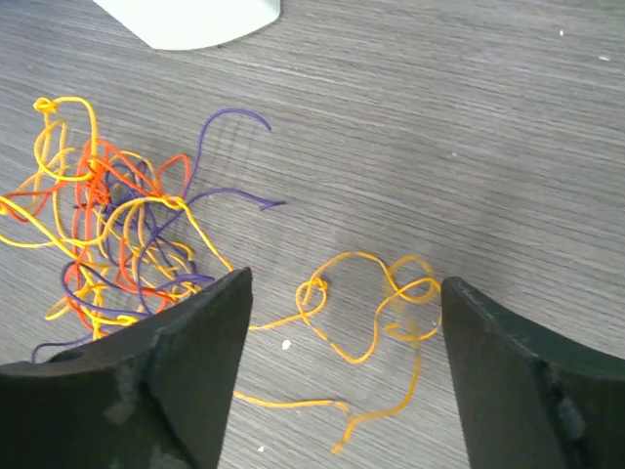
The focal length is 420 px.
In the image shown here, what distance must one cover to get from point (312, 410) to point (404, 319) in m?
0.07

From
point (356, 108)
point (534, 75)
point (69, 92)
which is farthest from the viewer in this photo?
point (69, 92)

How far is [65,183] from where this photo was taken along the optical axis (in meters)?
0.30

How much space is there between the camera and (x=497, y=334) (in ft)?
0.29

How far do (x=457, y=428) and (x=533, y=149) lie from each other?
5.36 inches

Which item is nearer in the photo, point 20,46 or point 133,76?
point 133,76

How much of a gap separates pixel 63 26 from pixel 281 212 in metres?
0.22

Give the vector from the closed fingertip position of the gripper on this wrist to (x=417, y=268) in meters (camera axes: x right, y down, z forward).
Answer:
(0.040, -0.001, 0.055)

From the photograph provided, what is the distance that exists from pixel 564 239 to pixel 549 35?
0.09 meters

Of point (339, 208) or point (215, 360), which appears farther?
point (339, 208)

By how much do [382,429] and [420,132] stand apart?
150 millimetres

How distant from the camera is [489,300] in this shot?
0.11m

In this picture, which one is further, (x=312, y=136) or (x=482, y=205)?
(x=312, y=136)

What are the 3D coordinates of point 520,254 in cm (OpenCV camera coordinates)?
(9.5, 0.9, 18.5)

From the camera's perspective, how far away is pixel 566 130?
17.7 cm

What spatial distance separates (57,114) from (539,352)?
338mm

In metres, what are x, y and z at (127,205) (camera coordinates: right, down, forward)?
(-0.112, -0.018, 0.269)

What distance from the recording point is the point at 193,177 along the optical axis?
0.26 metres

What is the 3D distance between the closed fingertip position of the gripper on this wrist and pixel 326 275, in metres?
0.07

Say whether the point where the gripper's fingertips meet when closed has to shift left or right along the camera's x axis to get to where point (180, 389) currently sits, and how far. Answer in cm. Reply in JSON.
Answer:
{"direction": "left", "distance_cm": 4.0}

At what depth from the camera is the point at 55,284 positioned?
308 millimetres

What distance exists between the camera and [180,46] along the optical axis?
0.848ft

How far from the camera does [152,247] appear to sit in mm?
268

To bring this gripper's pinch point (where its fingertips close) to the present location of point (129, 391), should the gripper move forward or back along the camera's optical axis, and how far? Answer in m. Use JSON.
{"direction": "back", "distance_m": 0.076}

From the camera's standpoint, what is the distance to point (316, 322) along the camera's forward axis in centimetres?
22.6

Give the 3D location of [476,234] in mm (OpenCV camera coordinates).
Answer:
(77, 0, 193)

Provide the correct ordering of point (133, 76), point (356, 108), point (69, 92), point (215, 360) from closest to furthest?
point (215, 360), point (356, 108), point (133, 76), point (69, 92)
